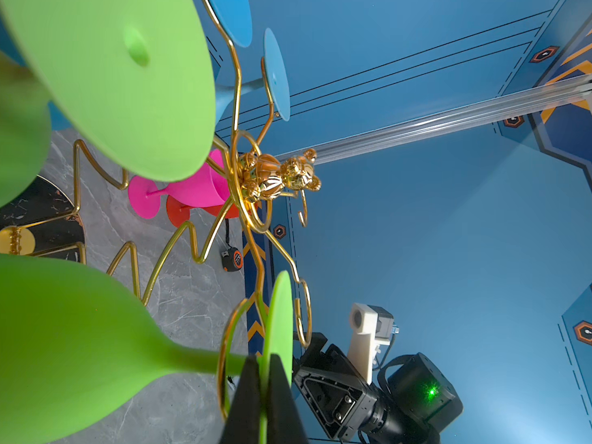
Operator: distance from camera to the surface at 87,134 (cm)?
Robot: Approximately 5.5 centimetres.
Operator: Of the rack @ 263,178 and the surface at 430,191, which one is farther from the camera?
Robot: The more distant is the surface at 430,191.
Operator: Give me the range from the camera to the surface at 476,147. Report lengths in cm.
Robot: It's about 80.7 centimetres away.
